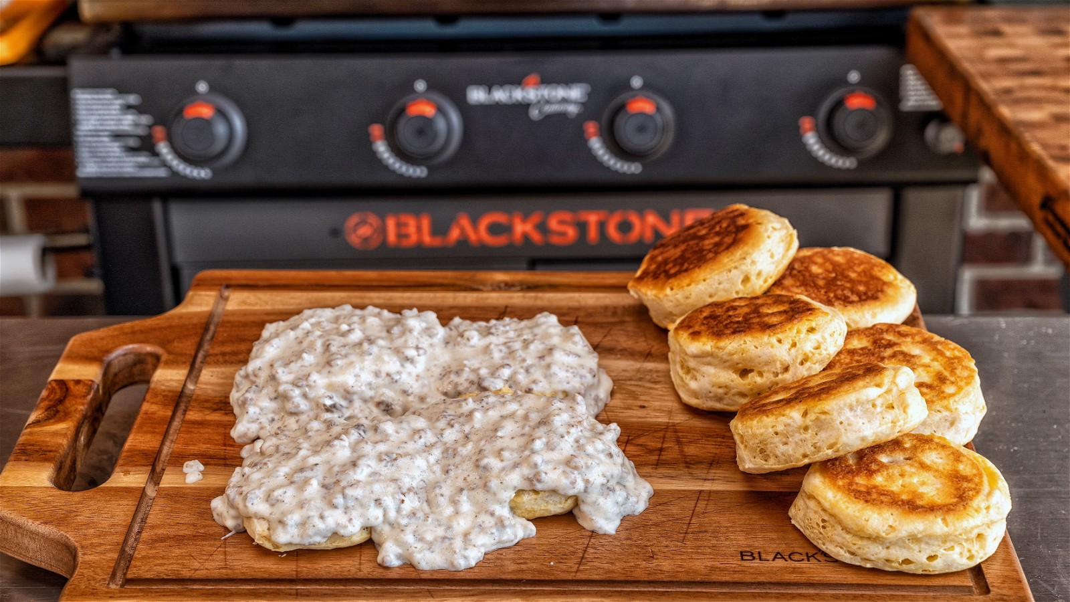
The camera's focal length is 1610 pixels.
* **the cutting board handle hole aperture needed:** 3.1 cm
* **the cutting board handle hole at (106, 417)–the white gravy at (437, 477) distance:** 18.5 cm
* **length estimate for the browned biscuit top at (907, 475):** 6.4 cm
